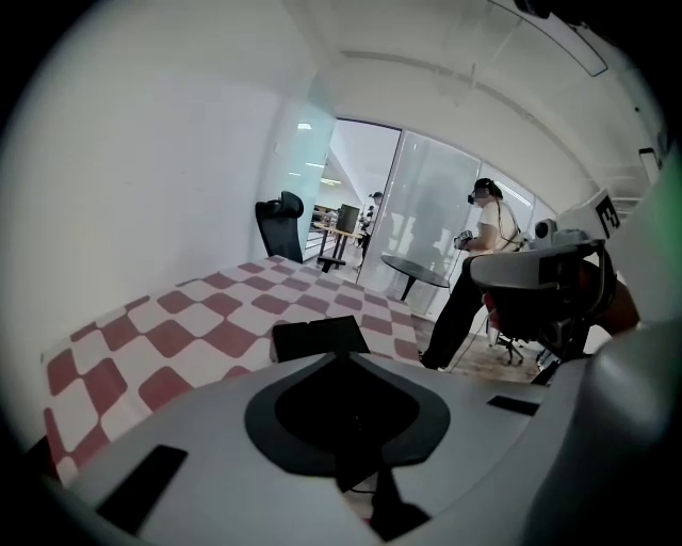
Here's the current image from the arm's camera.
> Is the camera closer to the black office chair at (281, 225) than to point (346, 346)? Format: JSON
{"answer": false}
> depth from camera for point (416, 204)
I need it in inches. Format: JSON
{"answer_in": 69.3}
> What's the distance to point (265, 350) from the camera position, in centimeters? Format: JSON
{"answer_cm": 24.4}
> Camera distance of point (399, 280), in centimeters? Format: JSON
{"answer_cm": 211.8}
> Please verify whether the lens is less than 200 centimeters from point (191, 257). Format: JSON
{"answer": true}
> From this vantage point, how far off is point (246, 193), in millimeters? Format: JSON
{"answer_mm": 998}
